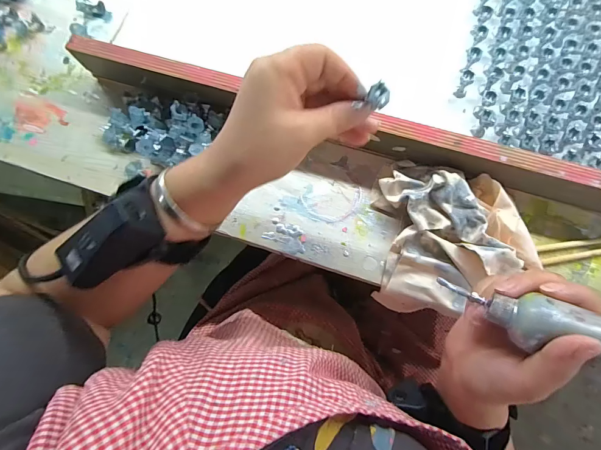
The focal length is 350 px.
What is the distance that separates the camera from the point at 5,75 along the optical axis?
0.410m

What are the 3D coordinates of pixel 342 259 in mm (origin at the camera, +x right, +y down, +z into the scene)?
(41, 33, 327)

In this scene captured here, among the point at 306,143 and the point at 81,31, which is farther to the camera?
the point at 81,31

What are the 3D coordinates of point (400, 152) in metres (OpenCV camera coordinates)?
(0.098, -0.070, 0.328)

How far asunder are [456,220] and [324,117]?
0.161m

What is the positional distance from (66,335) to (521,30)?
0.489m

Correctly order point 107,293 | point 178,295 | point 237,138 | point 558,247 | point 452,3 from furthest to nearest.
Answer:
1. point 178,295
2. point 452,3
3. point 558,247
4. point 107,293
5. point 237,138

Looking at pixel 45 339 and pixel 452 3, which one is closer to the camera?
pixel 45 339

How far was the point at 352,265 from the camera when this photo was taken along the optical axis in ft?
1.066

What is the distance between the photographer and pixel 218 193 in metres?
0.239

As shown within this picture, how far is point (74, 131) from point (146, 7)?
0.182m

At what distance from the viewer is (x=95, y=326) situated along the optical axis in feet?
0.944

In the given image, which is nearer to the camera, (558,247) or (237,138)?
(237,138)

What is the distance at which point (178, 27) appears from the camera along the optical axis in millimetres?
444

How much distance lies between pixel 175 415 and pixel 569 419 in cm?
127.2

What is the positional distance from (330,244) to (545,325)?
18.4 centimetres

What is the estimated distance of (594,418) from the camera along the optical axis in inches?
37.78

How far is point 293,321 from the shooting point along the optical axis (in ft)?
1.324

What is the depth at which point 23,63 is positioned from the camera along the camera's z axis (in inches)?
16.37

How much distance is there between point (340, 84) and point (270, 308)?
0.871 feet

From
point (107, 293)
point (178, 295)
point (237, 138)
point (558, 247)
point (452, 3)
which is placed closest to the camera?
point (237, 138)

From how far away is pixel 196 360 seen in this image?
22.4 centimetres

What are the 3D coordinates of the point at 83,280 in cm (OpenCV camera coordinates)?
(-13.5, 3.5, 22.8)
